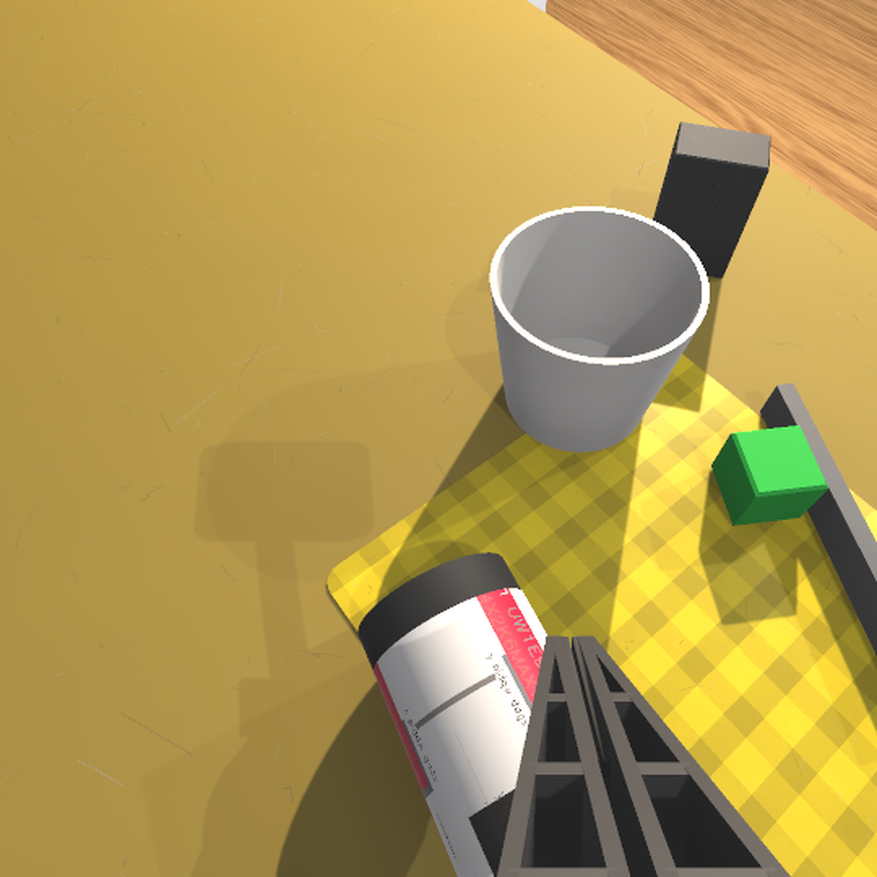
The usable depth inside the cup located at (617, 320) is 7.5 cm.
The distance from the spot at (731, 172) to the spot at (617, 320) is 9.1 cm.
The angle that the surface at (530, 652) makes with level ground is 38°.
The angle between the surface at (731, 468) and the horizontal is 90°.
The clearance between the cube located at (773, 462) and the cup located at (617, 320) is 3.6 cm.
